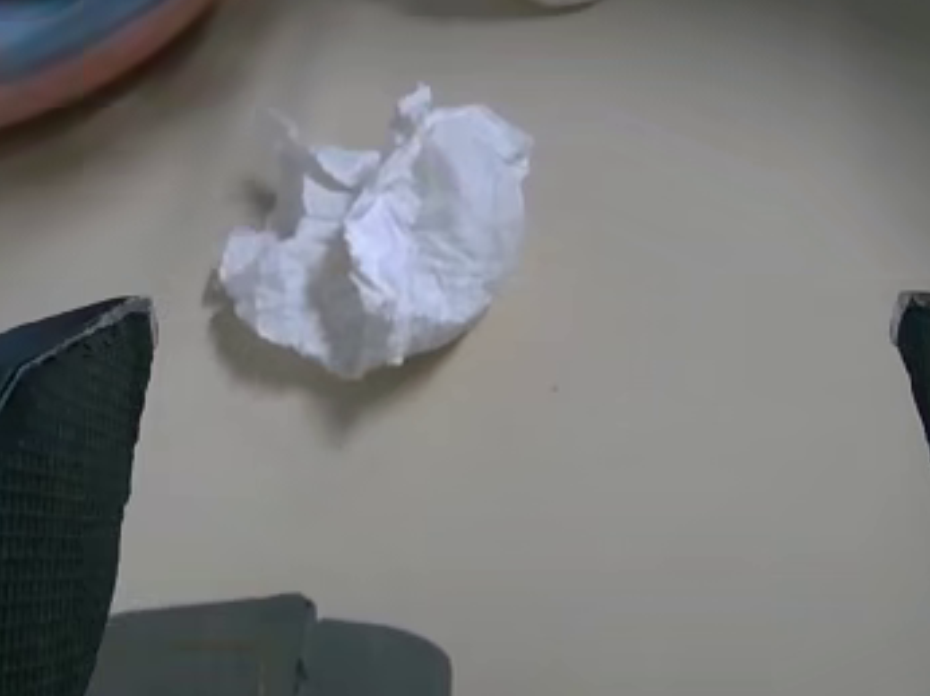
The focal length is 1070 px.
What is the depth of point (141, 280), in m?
0.249
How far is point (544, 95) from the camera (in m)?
0.275
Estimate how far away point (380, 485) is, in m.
0.201
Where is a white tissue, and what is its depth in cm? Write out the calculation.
Location: (383, 251)
Edge pixels: (320, 360), (440, 108)
Size in pixels = √((440 − 320)² + (360 − 108)²) = 279 px
True size ≈ 5.9 cm
Depth = focal length × true size / size in pixels = 1070 × 5.9 / 279 = 22.6 cm
